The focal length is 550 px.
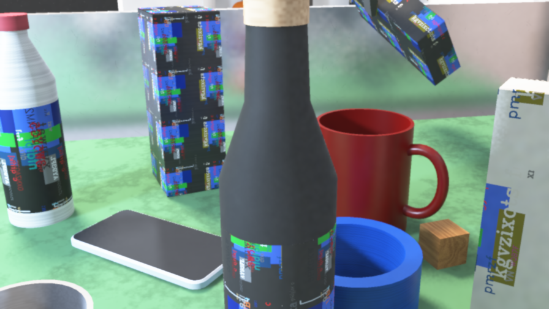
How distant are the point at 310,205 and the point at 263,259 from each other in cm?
3.5

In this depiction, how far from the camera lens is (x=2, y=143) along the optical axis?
50.3 cm

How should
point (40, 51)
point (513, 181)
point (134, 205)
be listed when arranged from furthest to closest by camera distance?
point (40, 51) > point (134, 205) > point (513, 181)

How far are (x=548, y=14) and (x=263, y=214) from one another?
2.782 feet

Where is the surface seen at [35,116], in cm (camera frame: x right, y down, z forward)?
(-21.6, -3.4, 49.9)

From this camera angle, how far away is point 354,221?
43.0 cm

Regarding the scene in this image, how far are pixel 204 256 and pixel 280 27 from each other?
0.875 ft

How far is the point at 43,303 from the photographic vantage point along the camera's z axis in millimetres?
304

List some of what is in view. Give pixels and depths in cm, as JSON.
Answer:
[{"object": "mug", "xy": [378, 165], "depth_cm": 46.6}, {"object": "phone", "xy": [155, 247], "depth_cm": 47.3}, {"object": "box", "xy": [184, 96], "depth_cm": 56.4}, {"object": "block", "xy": [443, 243], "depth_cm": 44.4}]

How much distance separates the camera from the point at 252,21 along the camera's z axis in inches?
9.57

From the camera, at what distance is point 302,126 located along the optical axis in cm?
25.5

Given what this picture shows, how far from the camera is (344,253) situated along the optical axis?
0.435 meters

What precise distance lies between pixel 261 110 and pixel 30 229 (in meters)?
0.366

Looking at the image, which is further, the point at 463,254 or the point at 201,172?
the point at 201,172

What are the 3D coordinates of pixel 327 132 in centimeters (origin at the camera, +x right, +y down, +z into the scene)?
(4.6, -1.9, 47.5)

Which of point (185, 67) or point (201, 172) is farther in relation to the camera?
point (201, 172)

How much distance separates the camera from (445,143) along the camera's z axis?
2.462ft

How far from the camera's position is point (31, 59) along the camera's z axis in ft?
1.622
